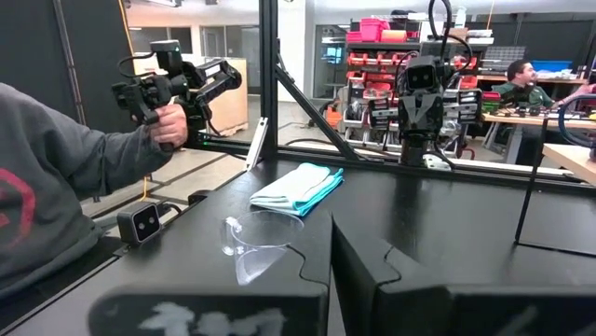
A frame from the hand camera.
Measure how far the point at (369, 50) and the point at (431, 96) are from each other. Give it in m.
Roughly 2.07 m
Is the point at (201, 241) more in the foreground than the point at (431, 96)?
Yes
If I'm looking through this camera, how far away is the point at (309, 64)? Give it in m.
Roughly 4.63 m
